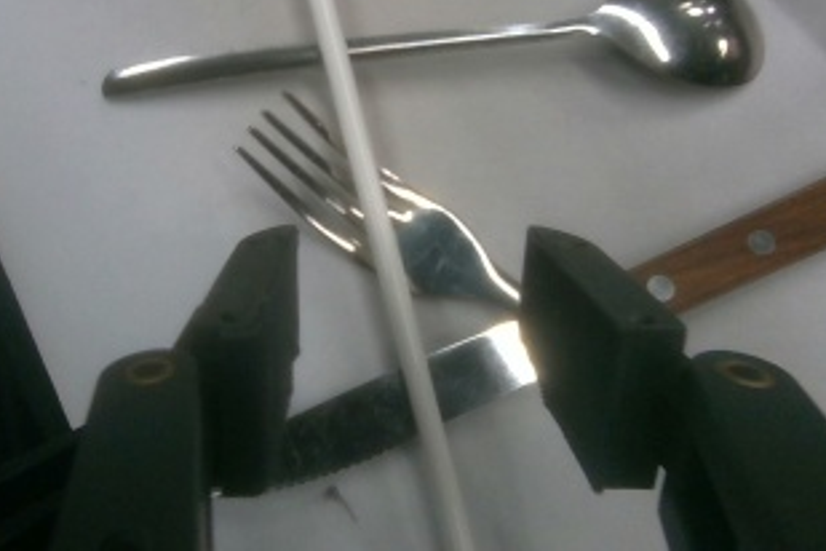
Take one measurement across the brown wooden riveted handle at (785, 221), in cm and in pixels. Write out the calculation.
Physical span: about 1.4 cm
Endpoints: (777, 202), (802, 258)
Span in the image = sqrt((802 - 777)^2 + (258 - 202)^2) = 61 px
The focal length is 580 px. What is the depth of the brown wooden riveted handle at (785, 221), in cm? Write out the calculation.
Depth = focal length * physical span / span in the image = 580 * 1.4 / 61 = 13.3 cm
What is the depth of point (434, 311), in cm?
14.1
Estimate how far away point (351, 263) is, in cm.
14.5
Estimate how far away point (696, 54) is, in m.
0.15
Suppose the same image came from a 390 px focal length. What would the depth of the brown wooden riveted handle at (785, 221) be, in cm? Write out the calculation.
Depth = focal length * physical span / span in the image = 390 * 1.4 / 61 = 9.0 cm
